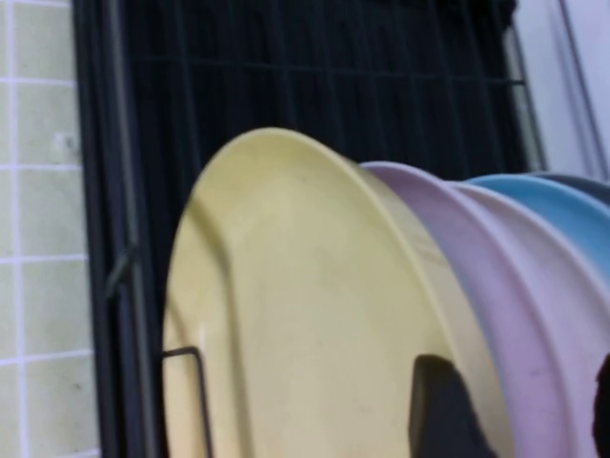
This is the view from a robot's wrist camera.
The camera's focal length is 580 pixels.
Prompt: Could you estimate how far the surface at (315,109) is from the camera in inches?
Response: 15.1 inches

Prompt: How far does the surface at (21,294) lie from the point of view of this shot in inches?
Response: 12.3 inches

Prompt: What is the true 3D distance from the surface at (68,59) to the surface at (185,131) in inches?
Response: 3.2 inches

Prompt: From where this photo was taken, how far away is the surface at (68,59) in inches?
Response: 13.8 inches

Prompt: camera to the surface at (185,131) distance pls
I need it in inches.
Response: 13.9 inches

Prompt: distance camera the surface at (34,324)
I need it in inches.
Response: 12.2 inches

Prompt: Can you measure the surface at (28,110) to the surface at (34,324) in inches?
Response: 4.9 inches

